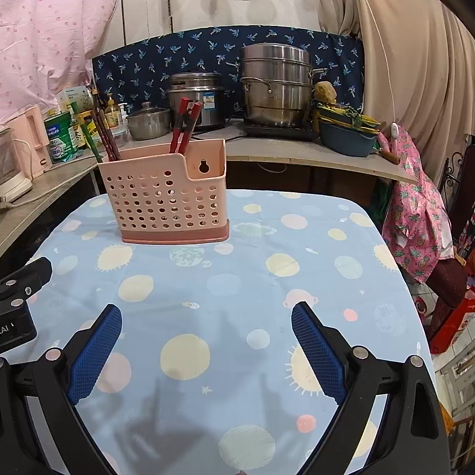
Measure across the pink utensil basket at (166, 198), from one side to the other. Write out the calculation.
True size ~ 16.0 cm
Edge pixels: (161, 144), (168, 244)
Size in the image = sqrt((168 - 161)**2 + (244 - 144)**2) = 100 px
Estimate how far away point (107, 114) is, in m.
0.889
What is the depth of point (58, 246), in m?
0.382
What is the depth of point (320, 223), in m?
0.373
